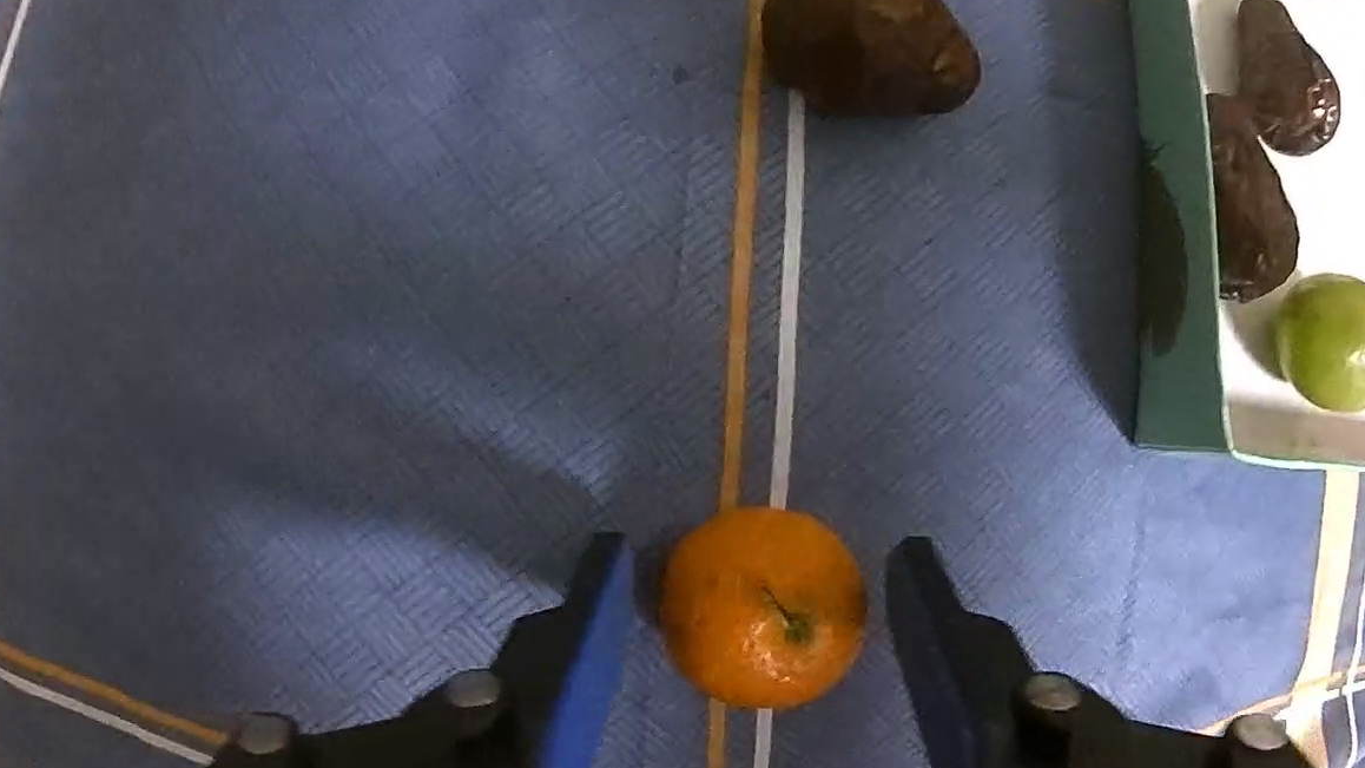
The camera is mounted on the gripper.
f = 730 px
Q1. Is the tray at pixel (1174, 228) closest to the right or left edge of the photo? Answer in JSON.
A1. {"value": "right"}

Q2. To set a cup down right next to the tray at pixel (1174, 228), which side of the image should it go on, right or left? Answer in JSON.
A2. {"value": "right"}

